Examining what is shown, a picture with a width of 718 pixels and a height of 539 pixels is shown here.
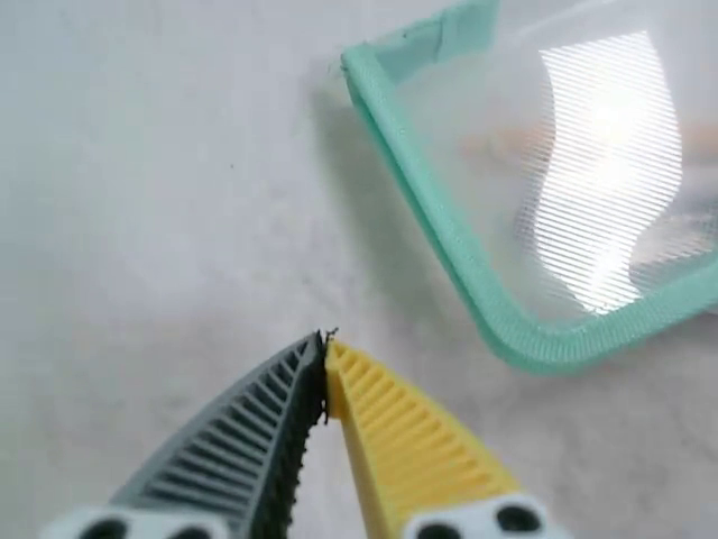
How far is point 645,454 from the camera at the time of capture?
16.9cm

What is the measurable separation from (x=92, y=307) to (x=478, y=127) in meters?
0.16

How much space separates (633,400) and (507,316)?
6.8cm

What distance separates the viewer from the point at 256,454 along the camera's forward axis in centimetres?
9.0

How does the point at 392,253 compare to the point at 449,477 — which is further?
the point at 392,253

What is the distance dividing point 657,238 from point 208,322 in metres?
0.17

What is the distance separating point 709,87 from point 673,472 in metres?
0.14

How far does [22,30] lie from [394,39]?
0.543 feet

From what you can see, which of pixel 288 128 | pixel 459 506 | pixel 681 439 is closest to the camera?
pixel 459 506

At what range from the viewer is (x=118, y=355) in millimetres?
189

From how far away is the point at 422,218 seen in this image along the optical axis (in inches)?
6.47

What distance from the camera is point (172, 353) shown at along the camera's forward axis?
7.37 inches

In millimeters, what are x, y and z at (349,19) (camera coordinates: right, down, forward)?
(-4, -104, 210)

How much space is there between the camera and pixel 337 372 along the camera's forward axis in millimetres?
119

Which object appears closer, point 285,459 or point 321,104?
point 285,459

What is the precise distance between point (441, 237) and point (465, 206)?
4.1cm

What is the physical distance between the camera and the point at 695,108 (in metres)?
0.19

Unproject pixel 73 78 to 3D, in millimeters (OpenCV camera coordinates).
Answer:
(-120, -81, 214)

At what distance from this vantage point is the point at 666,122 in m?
0.19

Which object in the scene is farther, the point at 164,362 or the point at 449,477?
the point at 164,362

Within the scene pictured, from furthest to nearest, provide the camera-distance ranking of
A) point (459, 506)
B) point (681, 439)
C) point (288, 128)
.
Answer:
point (288, 128)
point (681, 439)
point (459, 506)

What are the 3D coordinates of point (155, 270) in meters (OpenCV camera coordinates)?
(-0.078, -0.001, 0.194)

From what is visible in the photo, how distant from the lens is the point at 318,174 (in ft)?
0.65
